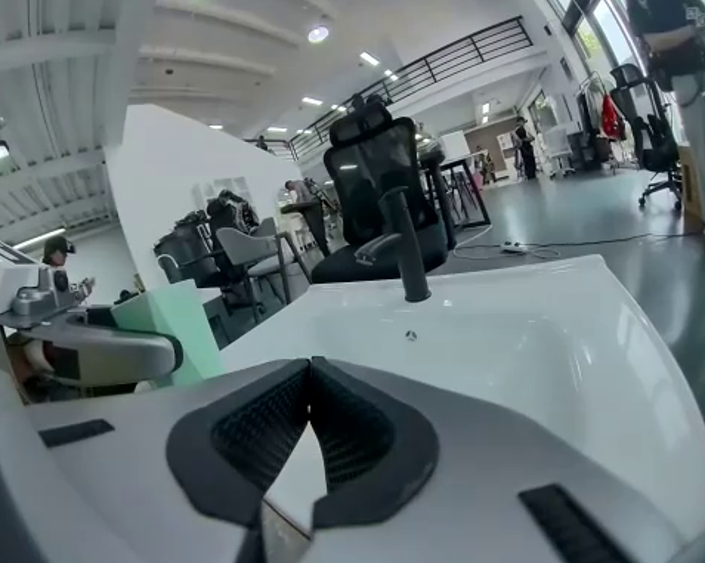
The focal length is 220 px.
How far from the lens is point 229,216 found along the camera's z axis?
1.70 m

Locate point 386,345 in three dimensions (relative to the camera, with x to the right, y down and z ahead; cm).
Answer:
(4.7, 8.7, 31.0)

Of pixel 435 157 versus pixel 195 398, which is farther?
pixel 435 157

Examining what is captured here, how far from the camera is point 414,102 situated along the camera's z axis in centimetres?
419.5

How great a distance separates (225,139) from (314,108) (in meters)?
3.59

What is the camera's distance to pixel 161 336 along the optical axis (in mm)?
104

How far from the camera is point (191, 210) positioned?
2.60 m

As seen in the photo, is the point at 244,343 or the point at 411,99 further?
the point at 411,99

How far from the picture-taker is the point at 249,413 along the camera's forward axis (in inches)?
2.73

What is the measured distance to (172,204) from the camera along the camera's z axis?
2314mm

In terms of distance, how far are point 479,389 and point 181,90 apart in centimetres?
754.7

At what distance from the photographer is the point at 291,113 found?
5.47 metres

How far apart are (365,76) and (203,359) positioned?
748.4 centimetres

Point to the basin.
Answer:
[532, 328]

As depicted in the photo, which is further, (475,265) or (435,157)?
(475,265)

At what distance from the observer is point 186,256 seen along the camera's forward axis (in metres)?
1.86

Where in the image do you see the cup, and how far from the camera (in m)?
[170,328], 0.111 m

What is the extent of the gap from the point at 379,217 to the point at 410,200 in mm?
174

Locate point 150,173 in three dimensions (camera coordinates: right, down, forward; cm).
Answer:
(-265.1, -137.2, 198.5)
